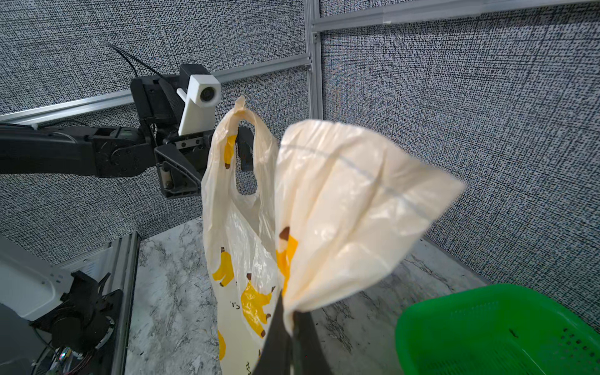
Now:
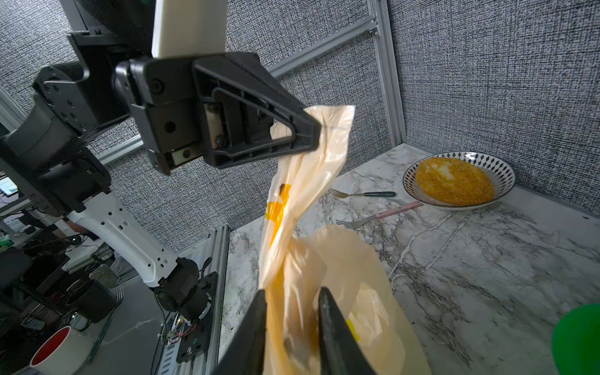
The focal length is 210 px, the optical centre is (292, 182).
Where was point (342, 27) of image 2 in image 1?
[283, 55]
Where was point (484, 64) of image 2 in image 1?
[380, 122]
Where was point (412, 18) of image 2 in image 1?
[338, 68]
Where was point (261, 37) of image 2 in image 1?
[201, 40]
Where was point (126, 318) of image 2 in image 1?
out of view
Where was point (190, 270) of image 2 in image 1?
[89, 293]
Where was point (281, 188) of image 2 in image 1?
moved
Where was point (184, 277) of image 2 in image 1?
[80, 303]
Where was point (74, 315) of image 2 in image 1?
out of view
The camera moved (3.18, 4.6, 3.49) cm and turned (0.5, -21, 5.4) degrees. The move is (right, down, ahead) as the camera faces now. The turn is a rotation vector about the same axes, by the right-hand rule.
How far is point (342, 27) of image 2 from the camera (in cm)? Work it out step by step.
Same point in image 1: (283, 55)
Lens distortion: small, but non-square pixels can throw off triangulation
Depth ≈ 65.6 cm
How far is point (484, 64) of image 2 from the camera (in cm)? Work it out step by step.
Same point in image 1: (380, 122)
Lens distortion: small, but non-square pixels can throw off triangulation
Depth ≈ 45.2 cm
